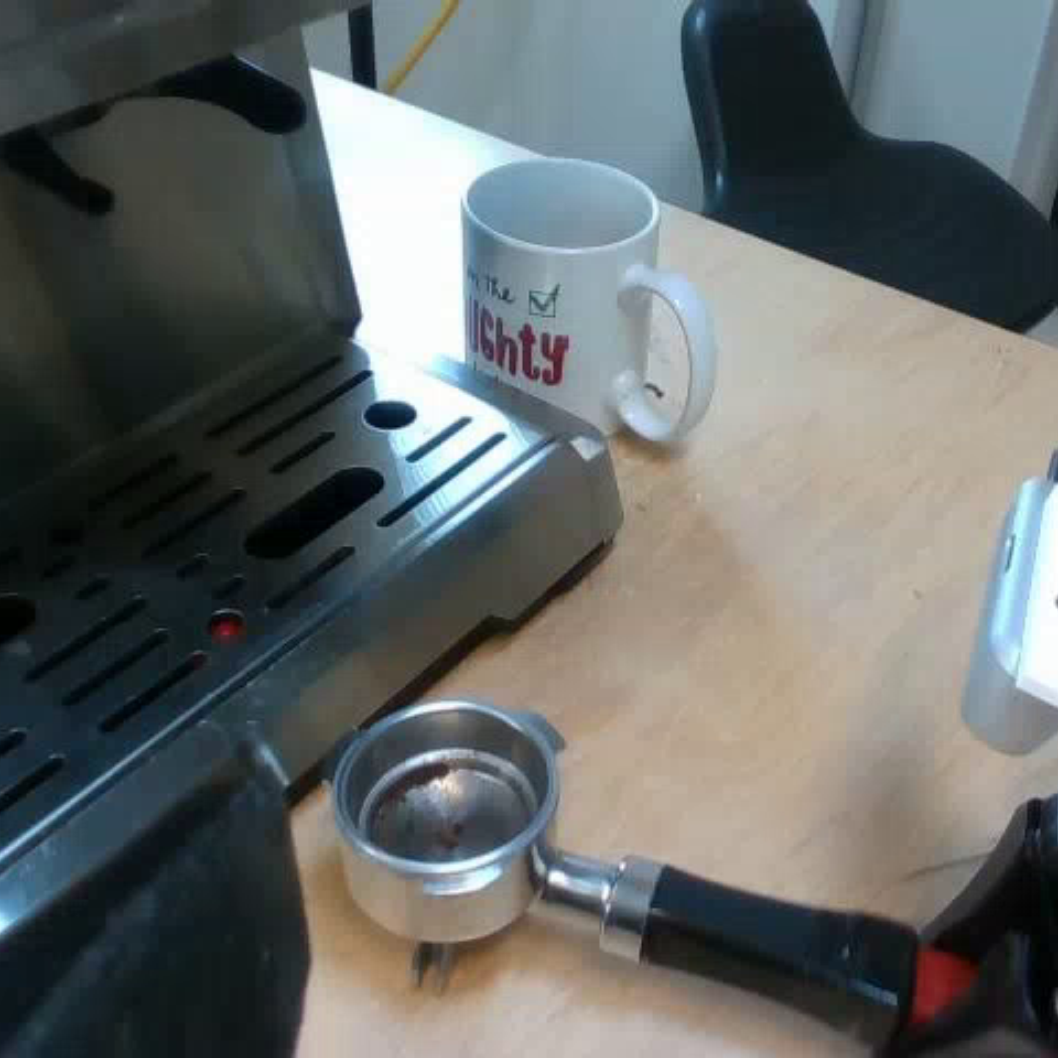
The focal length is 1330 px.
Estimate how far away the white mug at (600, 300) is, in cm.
56.4
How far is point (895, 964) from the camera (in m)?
0.36
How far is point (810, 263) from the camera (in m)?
0.72
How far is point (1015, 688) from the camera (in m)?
0.29
